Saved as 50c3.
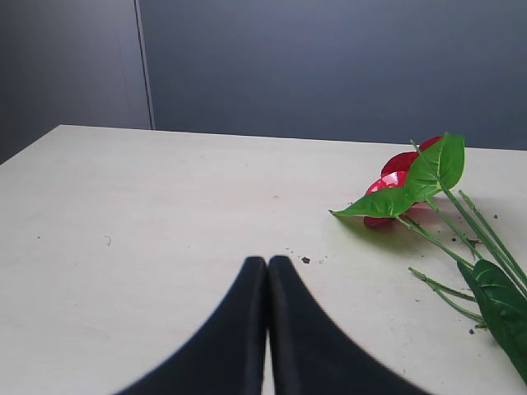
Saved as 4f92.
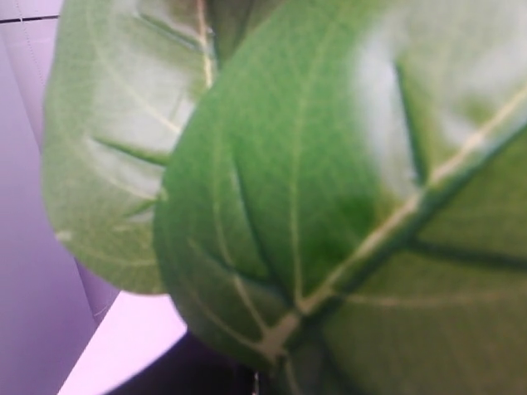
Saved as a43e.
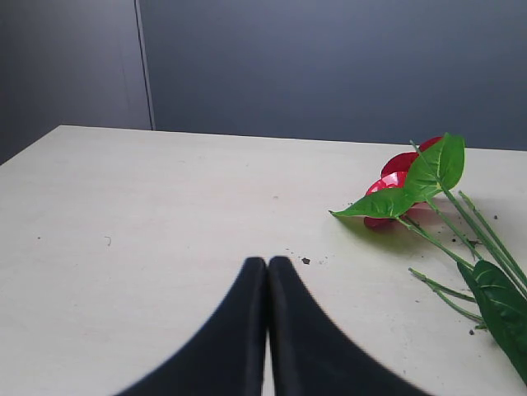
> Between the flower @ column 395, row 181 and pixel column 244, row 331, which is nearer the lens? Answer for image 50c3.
pixel column 244, row 331
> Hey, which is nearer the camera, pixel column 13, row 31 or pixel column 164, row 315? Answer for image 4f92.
pixel column 164, row 315
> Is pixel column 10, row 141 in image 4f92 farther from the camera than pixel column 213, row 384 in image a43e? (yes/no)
yes
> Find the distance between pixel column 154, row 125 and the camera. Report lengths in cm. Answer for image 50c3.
89.3
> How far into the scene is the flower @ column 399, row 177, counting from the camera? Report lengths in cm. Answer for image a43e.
47.8
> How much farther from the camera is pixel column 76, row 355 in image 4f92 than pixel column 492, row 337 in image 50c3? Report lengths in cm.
56.1
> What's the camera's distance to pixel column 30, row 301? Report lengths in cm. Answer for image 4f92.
78.2
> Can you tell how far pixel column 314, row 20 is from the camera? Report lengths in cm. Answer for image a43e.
76.5
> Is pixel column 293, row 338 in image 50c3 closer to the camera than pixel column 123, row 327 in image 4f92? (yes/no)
yes
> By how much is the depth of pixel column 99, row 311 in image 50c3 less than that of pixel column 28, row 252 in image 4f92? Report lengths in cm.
42.7
